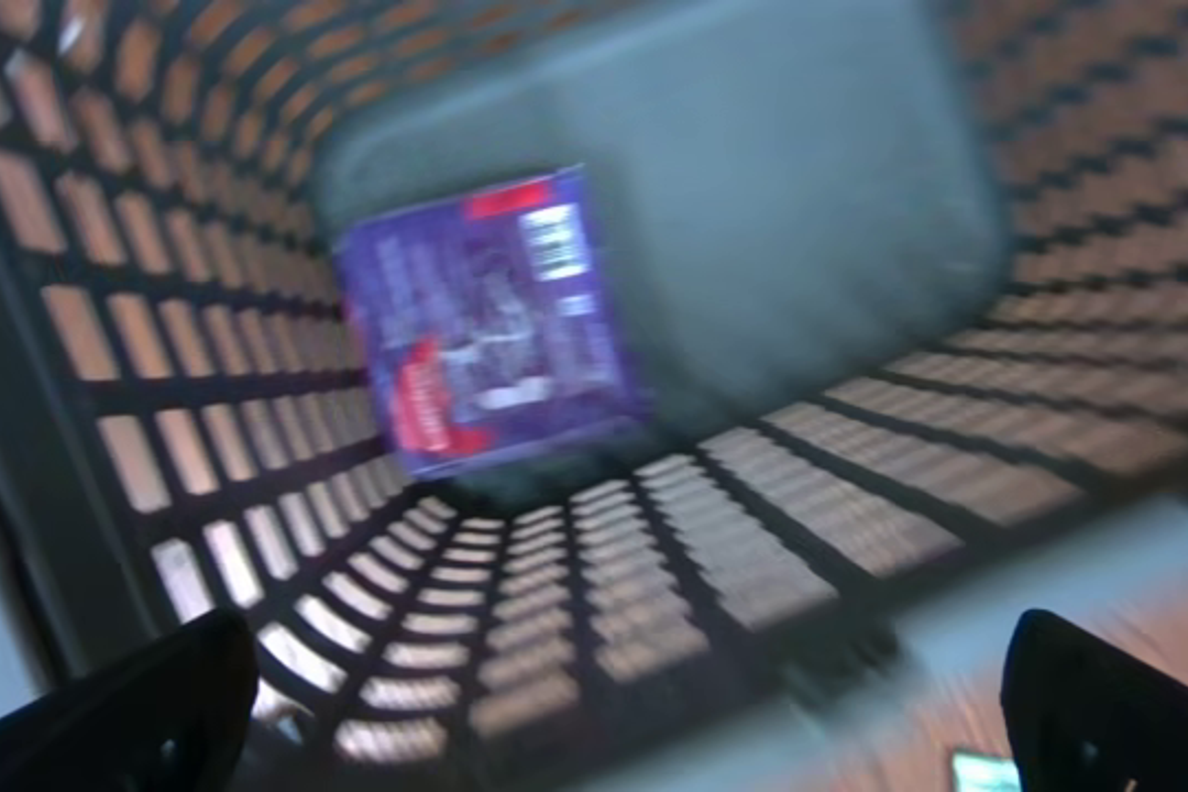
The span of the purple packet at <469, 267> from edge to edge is 11cm.
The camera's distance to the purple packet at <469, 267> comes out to 33cm.
